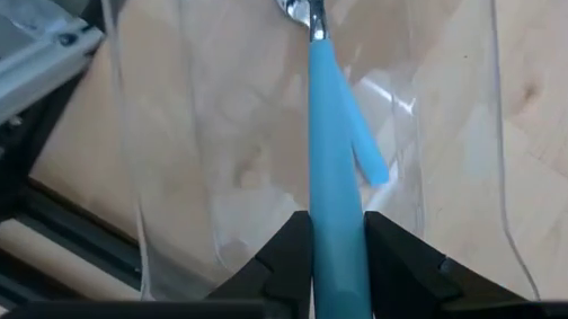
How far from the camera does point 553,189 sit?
9.48 inches

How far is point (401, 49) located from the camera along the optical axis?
9.40 inches

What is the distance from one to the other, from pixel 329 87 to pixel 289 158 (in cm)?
11.8

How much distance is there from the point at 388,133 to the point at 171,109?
14.7 centimetres

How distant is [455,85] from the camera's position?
0.784ft

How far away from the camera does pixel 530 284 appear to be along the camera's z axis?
0.807 ft

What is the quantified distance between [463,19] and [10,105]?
284mm

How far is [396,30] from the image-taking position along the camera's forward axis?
23.8 centimetres

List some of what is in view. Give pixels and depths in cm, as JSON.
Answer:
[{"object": "silver spoon", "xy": [326, 161], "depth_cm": 10.6}]

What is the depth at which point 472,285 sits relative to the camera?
0.061 m

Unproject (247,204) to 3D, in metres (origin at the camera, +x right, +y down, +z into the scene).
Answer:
(-0.025, 0.031, 0.251)

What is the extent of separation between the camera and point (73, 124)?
0.828ft

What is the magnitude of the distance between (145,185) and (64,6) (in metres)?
0.129

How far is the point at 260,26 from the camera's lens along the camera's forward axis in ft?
0.792

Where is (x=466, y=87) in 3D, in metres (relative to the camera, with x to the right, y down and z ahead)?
(0.122, -0.048, 0.239)
